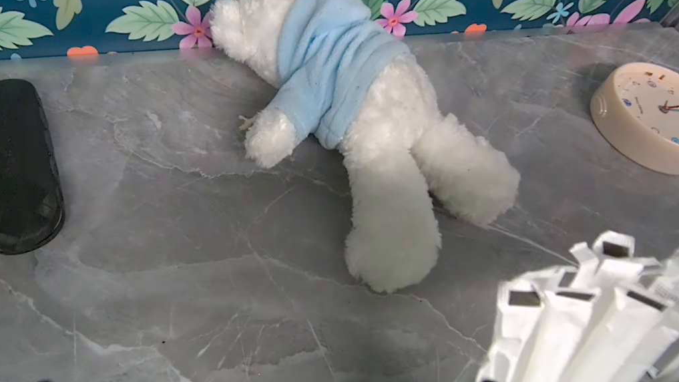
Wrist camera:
Moving the black oblong case @ (8, 134) horizontally to reach the blue shirt @ (337, 51): right or left?
A. left
B. right
B. right
Is the blue shirt @ (337, 51) thinner than 5 in in width?
A. No
B. Yes
B. Yes
